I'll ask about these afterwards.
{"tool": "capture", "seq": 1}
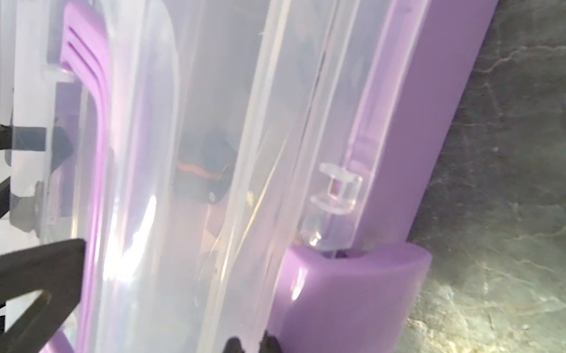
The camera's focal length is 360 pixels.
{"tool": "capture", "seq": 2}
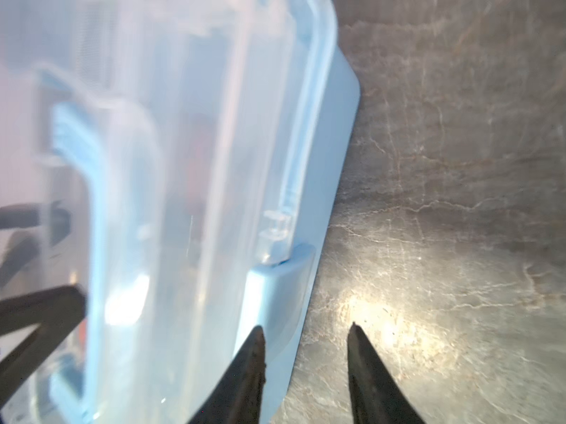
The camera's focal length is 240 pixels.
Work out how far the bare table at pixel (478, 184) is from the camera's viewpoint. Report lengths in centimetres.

About 12.1 cm.

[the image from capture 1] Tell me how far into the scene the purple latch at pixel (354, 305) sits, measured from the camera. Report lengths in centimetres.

About 9.7 cm.

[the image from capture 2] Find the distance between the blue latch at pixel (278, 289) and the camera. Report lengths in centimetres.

About 10.3 cm.

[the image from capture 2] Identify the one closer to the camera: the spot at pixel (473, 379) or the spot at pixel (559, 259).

The spot at pixel (559, 259).

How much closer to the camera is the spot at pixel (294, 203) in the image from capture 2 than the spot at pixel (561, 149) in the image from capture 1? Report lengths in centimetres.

2.6 cm.

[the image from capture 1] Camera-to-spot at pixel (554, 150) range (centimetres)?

About 12.7 cm.

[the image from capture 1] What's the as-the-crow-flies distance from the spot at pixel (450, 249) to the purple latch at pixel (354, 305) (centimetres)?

About 7.1 cm.

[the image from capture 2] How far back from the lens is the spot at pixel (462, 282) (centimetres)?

About 12.8 cm.

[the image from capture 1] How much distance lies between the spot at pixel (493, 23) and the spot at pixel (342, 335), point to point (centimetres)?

About 11.6 cm.

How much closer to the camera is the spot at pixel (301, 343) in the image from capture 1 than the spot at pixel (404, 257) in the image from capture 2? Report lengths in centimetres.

5.1 cm.

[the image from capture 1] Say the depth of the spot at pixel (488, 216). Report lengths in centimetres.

About 14.1 cm.

